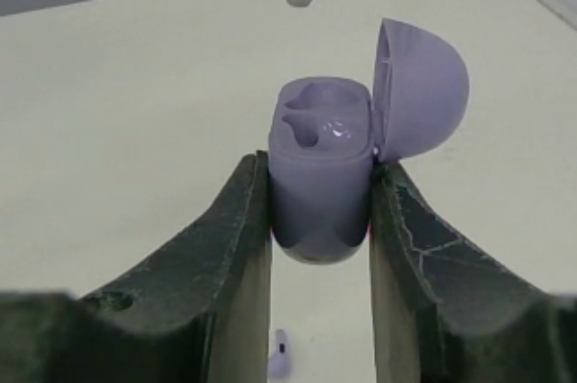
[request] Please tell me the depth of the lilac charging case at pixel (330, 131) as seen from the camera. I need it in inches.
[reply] 5
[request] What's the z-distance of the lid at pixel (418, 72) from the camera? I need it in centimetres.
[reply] 13
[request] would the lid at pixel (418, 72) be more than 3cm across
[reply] no
